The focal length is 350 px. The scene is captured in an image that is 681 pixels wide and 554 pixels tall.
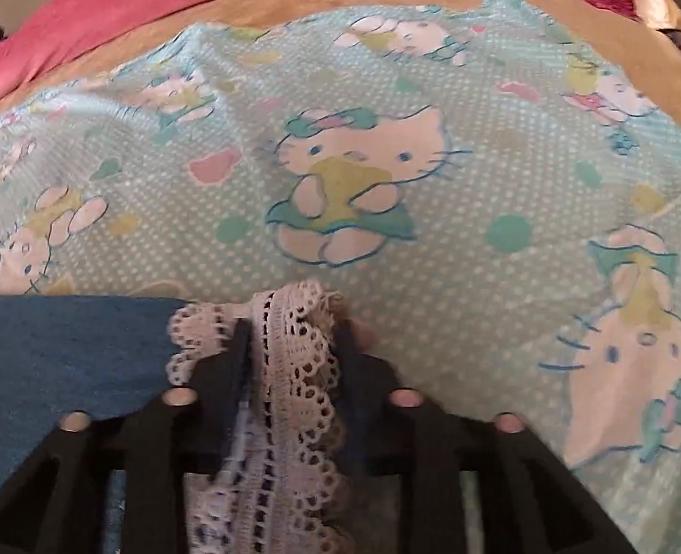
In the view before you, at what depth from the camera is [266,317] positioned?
108 mm

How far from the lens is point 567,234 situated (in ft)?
0.457

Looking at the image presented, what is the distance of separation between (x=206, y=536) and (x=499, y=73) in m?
0.299

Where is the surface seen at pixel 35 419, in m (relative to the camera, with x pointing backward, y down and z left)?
(-0.099, 0.067, 0.126)

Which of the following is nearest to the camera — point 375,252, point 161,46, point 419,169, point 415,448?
point 415,448

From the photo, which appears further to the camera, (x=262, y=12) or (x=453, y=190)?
(x=262, y=12)

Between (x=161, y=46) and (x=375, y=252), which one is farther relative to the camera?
(x=161, y=46)

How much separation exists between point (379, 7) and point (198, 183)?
0.284m

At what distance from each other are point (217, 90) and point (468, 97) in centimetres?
18.3

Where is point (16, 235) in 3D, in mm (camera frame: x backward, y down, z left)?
(-178, -25, 240)

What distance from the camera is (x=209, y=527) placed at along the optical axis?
0.071 metres

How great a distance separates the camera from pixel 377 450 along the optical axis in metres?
0.070

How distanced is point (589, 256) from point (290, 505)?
0.153m

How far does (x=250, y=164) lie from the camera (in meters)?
0.179

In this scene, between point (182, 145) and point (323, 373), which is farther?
point (182, 145)

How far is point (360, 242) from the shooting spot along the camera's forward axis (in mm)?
146

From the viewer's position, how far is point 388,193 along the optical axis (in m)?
0.159

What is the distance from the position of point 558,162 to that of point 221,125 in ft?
0.698

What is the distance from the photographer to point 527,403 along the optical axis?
4.07 inches

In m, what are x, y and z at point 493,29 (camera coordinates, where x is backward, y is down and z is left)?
(-0.251, -0.227, -0.156)

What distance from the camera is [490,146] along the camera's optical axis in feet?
0.558

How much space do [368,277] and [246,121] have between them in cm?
13.5

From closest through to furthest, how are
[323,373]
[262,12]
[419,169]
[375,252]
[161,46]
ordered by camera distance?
1. [323,373]
2. [375,252]
3. [419,169]
4. [161,46]
5. [262,12]
